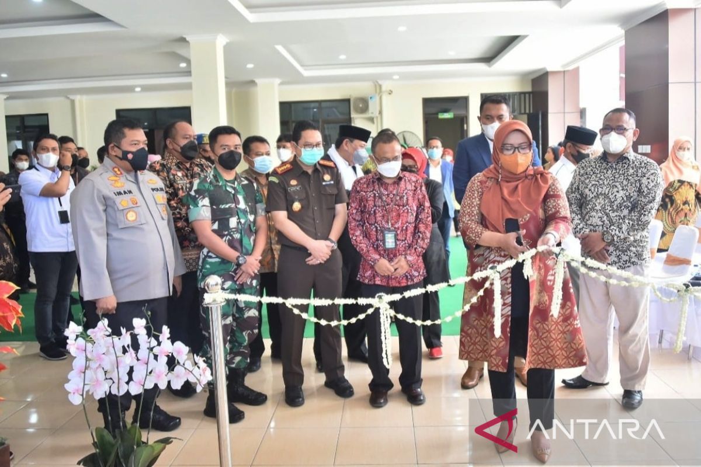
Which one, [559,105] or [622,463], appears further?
[559,105]

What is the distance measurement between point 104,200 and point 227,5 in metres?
4.68

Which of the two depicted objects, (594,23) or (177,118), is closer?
(594,23)

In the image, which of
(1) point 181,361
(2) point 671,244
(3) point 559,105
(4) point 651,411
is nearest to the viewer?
(1) point 181,361

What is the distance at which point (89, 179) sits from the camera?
110 inches

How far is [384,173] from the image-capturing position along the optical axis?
314cm

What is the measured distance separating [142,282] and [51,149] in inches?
77.6

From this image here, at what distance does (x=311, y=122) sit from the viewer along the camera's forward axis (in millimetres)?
3535

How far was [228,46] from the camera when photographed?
923 cm

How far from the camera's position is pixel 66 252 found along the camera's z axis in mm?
4359

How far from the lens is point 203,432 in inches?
120

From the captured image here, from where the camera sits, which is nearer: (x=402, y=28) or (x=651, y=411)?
(x=651, y=411)

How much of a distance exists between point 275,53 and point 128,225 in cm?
780

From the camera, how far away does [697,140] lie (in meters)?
7.63

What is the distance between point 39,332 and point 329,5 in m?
5.24

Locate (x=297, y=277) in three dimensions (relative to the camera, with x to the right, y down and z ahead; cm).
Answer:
(-30, 25, 332)

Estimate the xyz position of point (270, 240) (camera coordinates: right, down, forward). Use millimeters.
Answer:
(-532, 45, 3955)

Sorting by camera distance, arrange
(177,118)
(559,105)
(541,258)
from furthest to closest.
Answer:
(177,118)
(559,105)
(541,258)

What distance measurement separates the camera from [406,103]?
14.0m

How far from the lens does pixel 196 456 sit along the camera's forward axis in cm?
277

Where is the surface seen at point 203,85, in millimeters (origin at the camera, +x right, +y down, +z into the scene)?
(-2030, -2047, 8195)

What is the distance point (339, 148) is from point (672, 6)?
572 cm

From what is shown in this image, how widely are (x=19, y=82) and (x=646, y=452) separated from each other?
1424 centimetres
